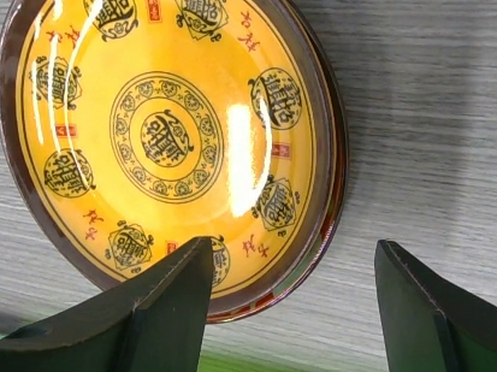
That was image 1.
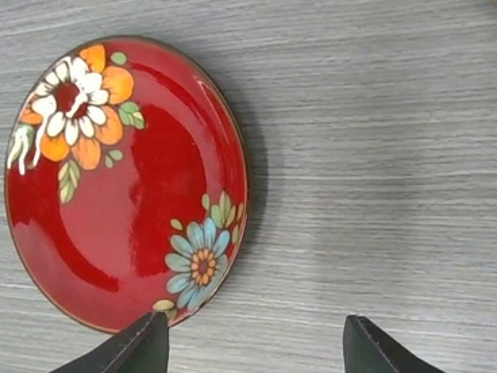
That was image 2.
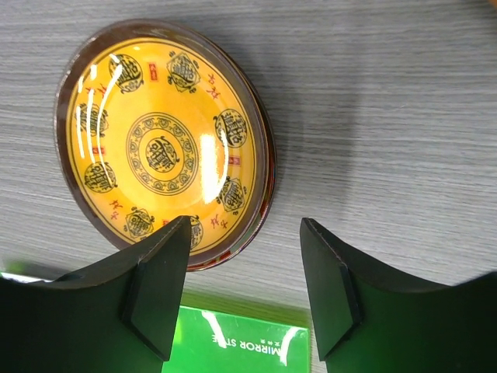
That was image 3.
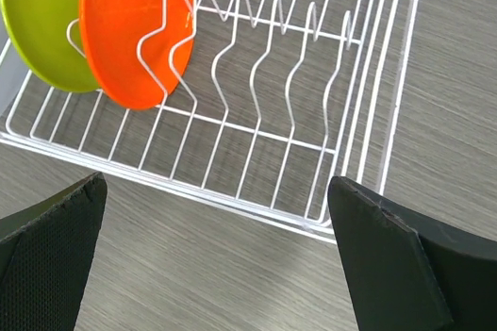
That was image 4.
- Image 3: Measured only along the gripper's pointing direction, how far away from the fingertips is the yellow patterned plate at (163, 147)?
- 6.1 centimetres
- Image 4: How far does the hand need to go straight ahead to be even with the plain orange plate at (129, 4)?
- 18.4 centimetres
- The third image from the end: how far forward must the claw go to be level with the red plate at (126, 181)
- 13.1 centimetres
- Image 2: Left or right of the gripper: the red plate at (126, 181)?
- left
